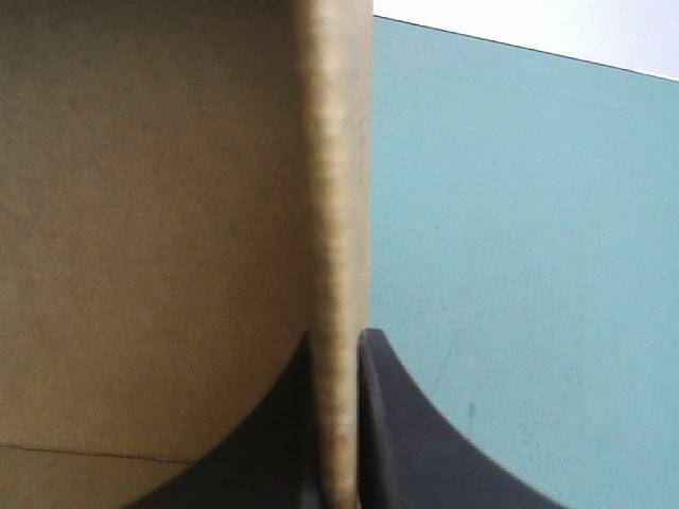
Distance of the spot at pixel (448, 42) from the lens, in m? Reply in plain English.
The distance from the camera to the spot at pixel (448, 42) is 0.522m.
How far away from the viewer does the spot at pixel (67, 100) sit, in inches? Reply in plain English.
The spot at pixel (67, 100) sits 5.8in from the camera.
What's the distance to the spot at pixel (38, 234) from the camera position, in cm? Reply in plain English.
From the lens, the spot at pixel (38, 234) is about 15.9cm away.
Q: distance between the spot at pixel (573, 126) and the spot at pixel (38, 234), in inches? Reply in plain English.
Straight-line distance, the spot at pixel (573, 126) to the spot at pixel (38, 234): 18.7in.
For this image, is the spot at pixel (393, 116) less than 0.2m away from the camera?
no
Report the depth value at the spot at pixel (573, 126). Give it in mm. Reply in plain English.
In this image, the depth of the spot at pixel (573, 126) is roughly 502mm.
